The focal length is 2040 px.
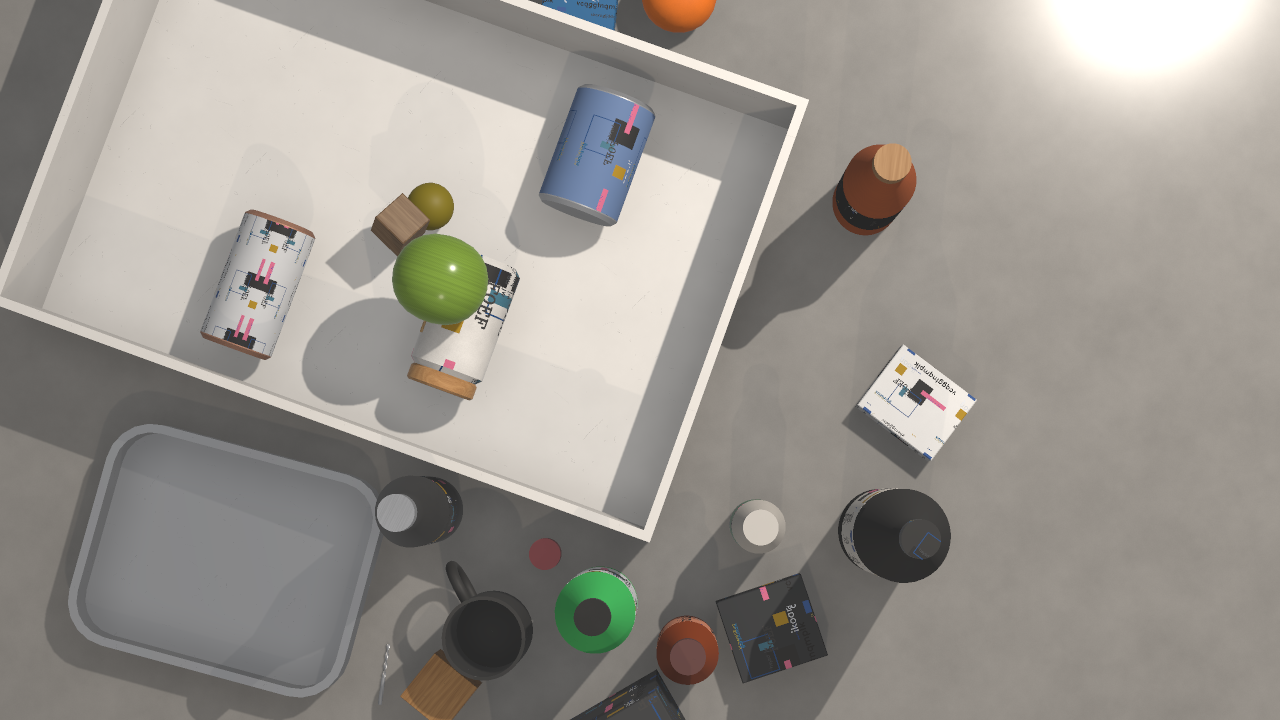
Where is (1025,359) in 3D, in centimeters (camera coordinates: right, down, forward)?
(34.8, 0.0, 184.5)

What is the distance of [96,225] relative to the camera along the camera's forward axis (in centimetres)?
186.3

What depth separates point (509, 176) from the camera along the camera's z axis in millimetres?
1860

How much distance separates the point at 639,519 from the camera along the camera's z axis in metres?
1.838

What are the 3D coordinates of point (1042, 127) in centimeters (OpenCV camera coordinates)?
(36.6, -21.1, 185.8)

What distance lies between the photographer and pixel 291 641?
1836mm

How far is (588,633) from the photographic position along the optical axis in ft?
5.389

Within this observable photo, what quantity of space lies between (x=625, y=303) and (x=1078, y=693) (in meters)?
0.535

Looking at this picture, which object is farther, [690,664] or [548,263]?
[548,263]

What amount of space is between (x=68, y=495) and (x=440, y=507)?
0.384 metres

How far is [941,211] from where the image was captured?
185.5cm

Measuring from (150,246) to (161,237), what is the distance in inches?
0.51

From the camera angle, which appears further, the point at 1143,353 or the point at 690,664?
the point at 1143,353

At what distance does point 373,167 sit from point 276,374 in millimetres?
208

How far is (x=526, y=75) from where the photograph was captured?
186.5cm

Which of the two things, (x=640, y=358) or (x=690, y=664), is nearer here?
(x=690, y=664)

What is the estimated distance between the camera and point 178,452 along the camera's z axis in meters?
1.848
